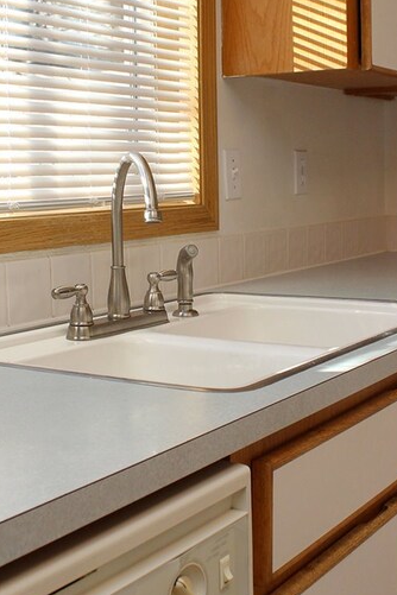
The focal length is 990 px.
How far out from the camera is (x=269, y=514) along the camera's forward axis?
1175 millimetres

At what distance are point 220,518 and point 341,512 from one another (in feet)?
1.09

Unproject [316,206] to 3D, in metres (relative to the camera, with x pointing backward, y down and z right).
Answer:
(-2.80, -0.26, 0.33)

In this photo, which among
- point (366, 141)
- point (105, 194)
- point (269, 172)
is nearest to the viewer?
point (105, 194)

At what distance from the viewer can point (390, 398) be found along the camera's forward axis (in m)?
1.48

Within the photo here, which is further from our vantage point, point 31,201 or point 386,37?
point 386,37

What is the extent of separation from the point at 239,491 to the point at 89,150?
39.3 inches

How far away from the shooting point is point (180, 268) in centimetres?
189

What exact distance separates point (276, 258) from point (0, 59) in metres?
1.07

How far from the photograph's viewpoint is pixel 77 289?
1629 mm

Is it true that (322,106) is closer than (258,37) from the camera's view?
No

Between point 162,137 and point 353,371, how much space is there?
3.19 feet

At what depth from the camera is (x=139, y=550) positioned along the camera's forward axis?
94cm

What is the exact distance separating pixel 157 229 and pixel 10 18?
576mm

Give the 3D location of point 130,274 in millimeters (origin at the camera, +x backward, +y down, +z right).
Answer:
(-1997, -46, -138)

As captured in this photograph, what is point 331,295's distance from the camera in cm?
207

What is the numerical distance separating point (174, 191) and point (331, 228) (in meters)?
0.81

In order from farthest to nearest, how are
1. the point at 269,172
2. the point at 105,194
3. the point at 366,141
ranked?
1. the point at 366,141
2. the point at 269,172
3. the point at 105,194

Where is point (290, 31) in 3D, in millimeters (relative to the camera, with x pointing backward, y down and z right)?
(-2181, -592, 205)

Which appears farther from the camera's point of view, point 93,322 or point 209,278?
point 209,278

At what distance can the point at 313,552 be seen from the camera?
4.28 feet

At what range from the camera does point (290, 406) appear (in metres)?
1.17

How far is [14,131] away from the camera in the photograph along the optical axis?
1.74 m
